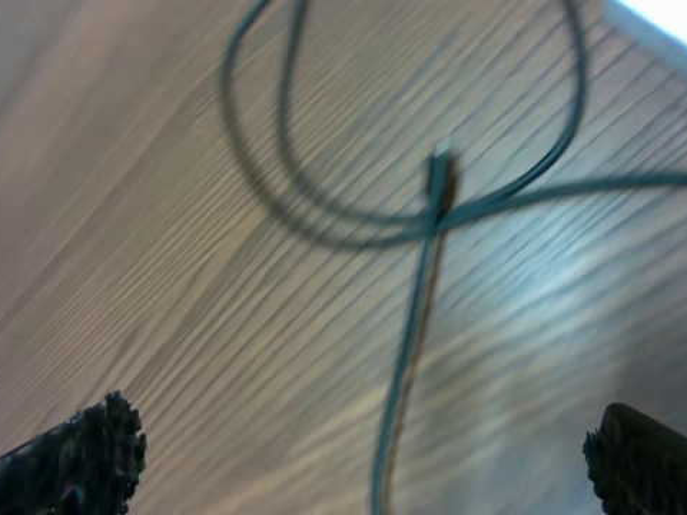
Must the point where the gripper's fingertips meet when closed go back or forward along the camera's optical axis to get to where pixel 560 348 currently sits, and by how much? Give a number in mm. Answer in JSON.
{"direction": "forward", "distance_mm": 96}

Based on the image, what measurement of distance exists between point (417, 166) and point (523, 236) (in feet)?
0.203

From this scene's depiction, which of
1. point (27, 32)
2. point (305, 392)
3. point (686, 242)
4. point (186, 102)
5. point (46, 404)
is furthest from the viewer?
point (27, 32)

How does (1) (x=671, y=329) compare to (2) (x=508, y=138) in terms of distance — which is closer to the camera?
(1) (x=671, y=329)

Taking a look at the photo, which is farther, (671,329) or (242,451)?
(242,451)

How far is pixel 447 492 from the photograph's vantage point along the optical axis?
0.208 metres

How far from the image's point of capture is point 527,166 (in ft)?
0.663

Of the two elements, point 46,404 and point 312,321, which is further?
point 46,404

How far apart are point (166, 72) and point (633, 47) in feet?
0.907

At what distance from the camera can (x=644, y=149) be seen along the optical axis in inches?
7.11

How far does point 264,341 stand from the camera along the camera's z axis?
26.1 cm

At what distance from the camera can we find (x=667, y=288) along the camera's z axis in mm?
173

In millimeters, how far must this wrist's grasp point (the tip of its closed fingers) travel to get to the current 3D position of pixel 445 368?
126

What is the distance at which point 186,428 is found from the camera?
283mm

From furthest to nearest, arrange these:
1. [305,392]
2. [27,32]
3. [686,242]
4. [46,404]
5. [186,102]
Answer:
[27,32], [46,404], [186,102], [305,392], [686,242]

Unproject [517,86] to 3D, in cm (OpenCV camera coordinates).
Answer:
(8.0, -7.9, 20.7)

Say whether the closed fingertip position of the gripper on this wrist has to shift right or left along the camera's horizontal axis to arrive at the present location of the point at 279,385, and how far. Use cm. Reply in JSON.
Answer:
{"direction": "left", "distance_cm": 4.0}

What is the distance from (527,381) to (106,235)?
287 mm

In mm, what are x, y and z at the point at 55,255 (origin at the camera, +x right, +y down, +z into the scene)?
(-213, -2, 358)

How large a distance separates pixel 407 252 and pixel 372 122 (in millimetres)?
71

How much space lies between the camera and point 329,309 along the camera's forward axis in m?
0.244

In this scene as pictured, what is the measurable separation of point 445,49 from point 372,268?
0.114m

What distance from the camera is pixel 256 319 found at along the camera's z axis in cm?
26.5

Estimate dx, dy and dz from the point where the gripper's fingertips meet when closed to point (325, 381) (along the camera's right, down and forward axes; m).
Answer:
(-0.015, 0.029, 0.146)

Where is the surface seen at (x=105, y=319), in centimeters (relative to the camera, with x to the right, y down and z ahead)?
(-16.1, 4.2, 32.5)

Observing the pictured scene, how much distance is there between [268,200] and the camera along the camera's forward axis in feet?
0.880

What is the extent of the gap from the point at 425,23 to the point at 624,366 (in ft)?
0.608
